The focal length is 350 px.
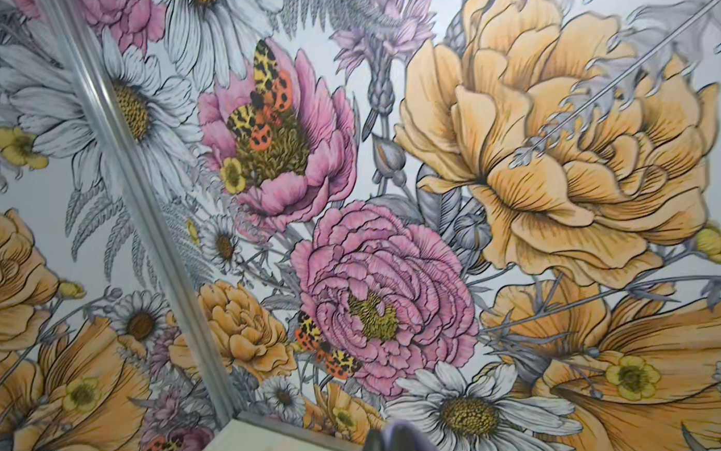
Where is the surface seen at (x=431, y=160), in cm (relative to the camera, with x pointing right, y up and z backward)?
(9.5, 7.8, -45.9)

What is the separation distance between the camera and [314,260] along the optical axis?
24.42 inches

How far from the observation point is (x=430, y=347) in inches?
21.87

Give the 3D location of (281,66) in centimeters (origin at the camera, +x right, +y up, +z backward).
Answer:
(-11.0, 21.2, -52.7)

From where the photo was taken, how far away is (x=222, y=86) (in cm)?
59.4

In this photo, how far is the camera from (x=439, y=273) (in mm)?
505

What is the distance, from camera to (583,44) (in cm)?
34.2

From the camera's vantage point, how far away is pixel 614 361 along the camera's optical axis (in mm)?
416

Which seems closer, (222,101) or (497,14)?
(497,14)

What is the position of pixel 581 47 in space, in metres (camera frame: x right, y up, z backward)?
(0.223, 0.166, -0.343)

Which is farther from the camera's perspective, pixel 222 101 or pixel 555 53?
pixel 222 101

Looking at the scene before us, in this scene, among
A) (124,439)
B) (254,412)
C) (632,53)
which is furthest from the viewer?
(254,412)

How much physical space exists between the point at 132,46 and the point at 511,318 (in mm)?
757

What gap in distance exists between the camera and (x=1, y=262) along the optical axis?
0.60 m

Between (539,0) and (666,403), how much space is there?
1.549 ft

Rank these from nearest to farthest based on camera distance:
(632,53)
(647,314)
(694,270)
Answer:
1. (632,53)
2. (694,270)
3. (647,314)

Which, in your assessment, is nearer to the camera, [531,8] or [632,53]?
[632,53]

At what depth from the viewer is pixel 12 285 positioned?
0.61 metres

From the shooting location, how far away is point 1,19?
62.3 centimetres

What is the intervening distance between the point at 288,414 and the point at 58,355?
0.46 meters

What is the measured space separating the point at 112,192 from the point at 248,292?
0.32 meters

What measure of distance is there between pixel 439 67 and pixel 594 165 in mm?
205

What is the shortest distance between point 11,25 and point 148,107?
20.6 centimetres
